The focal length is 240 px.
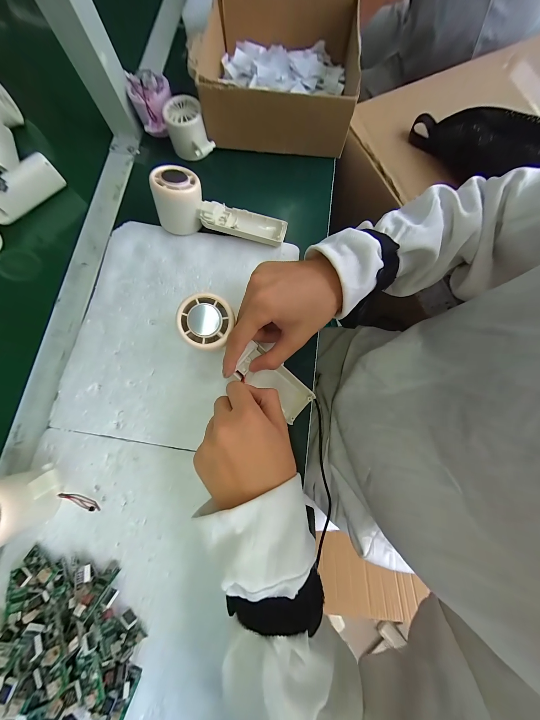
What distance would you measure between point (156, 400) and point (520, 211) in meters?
0.42

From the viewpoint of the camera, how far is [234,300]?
0.29m

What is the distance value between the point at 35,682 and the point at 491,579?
0.34 m

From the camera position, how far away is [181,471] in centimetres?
25.2

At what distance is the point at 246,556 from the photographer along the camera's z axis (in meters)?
0.16

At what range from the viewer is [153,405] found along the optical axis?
267mm

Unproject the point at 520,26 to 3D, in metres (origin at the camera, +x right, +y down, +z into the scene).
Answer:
(0.451, -0.599, 0.414)

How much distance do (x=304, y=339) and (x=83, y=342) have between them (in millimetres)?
264

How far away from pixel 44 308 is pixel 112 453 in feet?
1.02

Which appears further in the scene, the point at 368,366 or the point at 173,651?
the point at 368,366

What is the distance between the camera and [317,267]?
21.6 cm

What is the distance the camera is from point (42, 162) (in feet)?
1.02

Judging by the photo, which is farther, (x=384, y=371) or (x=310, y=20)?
(x=310, y=20)

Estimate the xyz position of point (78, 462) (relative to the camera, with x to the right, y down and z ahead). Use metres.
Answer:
(-0.203, 0.108, 0.253)

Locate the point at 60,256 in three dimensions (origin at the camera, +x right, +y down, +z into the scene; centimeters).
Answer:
(-34.1, -17.0, 38.7)

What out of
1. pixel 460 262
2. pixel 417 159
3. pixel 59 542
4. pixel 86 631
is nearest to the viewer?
pixel 86 631

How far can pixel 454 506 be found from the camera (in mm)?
183

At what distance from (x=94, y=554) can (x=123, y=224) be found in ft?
1.24

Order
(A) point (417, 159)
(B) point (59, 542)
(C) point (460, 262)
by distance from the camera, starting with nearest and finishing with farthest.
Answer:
(B) point (59, 542) → (C) point (460, 262) → (A) point (417, 159)

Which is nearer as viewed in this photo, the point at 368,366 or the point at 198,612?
the point at 198,612

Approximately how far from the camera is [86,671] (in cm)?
19.9

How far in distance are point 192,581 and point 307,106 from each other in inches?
21.58

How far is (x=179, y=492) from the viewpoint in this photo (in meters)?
0.25
